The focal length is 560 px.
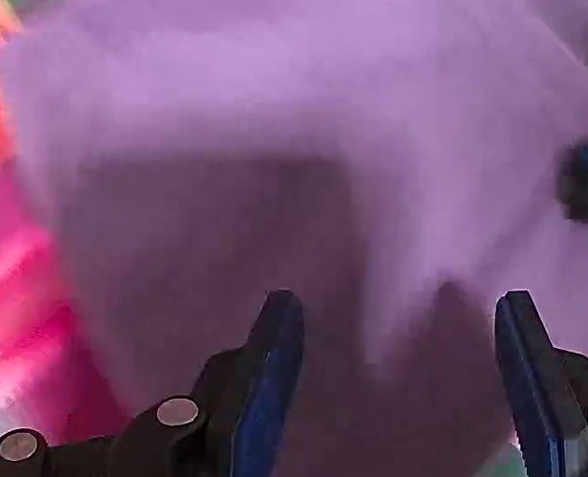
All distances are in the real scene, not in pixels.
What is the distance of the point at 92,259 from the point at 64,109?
57mm

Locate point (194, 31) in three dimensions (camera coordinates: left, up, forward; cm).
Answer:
(3.9, 7.4, 19.2)

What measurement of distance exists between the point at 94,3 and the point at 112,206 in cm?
8.6

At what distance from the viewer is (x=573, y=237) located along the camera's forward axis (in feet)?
0.546

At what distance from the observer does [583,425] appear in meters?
0.071

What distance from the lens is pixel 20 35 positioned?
19.0 cm

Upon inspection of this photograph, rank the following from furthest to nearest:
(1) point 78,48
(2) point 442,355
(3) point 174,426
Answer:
(1) point 78,48
(2) point 442,355
(3) point 174,426

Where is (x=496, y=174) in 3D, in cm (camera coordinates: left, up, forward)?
(-6.5, 2.0, 17.1)

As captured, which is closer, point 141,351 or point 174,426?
point 174,426

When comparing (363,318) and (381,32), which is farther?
(381,32)

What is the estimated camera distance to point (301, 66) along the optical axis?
0.185 meters

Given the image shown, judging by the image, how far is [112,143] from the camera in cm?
17.8

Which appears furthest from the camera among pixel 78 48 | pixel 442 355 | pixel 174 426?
pixel 78 48

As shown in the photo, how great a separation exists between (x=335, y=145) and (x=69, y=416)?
0.395 feet

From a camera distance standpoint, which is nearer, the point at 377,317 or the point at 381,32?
the point at 377,317

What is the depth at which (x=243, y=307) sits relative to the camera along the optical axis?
6.18 inches

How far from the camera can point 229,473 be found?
0.077 m

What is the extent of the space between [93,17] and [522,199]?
0.171 m

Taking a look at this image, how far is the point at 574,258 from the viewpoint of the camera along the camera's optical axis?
0.164 m

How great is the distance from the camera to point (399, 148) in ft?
0.566

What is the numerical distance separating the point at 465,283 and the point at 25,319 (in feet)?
0.460

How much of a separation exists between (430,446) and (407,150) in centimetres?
9.1

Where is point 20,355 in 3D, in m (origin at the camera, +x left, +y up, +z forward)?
(0.090, -0.040, 0.164)
